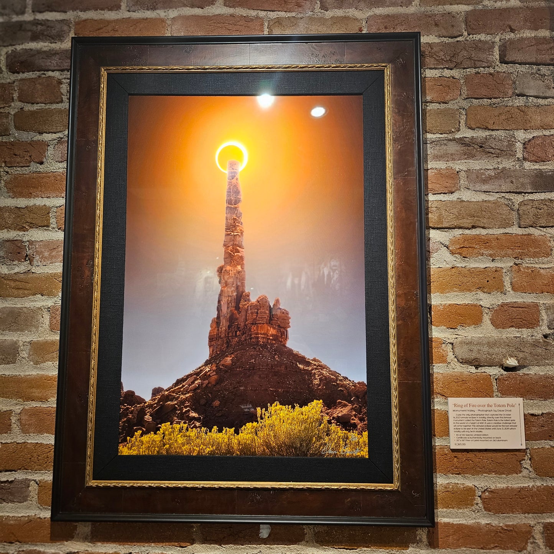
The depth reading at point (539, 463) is one hundred twenty-two centimetres.
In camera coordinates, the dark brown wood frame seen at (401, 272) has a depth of one hundred twenty-five centimetres.
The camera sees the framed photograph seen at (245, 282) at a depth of one hundred twenty-five centimetres.
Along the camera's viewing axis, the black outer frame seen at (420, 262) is one hundred twenty-four centimetres out.
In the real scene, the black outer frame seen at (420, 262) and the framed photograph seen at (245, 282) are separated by thirty-six centimetres, point to point.
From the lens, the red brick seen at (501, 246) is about one hundred twenty-six centimetres away.
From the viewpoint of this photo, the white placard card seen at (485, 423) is one hundred twenty-two centimetres away.
